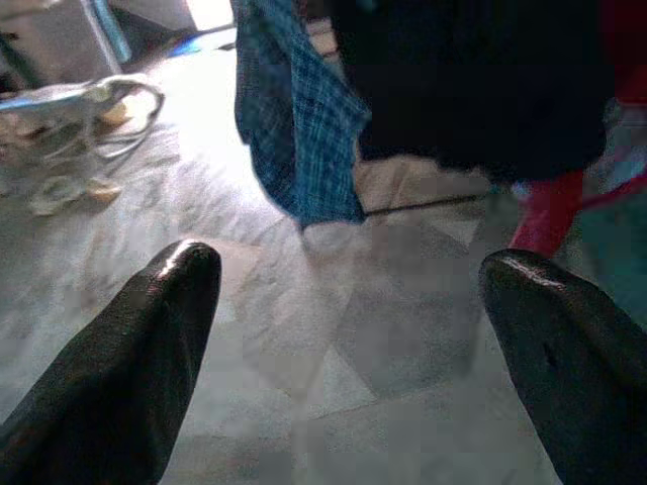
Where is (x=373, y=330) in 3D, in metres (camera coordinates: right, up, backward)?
(0.103, -0.205, -0.929)

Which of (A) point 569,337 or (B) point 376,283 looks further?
(B) point 376,283

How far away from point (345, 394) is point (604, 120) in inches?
25.57

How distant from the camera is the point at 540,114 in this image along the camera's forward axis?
477 millimetres

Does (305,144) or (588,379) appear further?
(305,144)

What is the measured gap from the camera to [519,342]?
0.09m

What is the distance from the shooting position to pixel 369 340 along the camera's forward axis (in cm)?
91.4

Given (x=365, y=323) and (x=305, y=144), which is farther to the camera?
(x=365, y=323)

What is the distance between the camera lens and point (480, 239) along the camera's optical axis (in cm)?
107.2

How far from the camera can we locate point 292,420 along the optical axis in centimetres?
81.8

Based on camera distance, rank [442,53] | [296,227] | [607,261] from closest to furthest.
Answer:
1. [442,53]
2. [607,261]
3. [296,227]

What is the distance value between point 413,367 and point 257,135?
0.57 metres

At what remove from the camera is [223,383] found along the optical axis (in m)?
0.90

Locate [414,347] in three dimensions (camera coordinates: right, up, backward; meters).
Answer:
(0.187, -0.230, -0.884)

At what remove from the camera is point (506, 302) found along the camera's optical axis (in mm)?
88

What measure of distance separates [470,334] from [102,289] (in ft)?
3.33

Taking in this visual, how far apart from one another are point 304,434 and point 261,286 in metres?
0.41

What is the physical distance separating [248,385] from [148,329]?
889 millimetres

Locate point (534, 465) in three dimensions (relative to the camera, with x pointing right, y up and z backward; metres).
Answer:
(0.356, -0.389, -0.703)

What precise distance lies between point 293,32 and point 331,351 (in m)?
0.67

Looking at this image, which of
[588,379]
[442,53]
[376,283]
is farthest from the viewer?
[376,283]

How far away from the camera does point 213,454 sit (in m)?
0.80

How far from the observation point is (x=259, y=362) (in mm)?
922
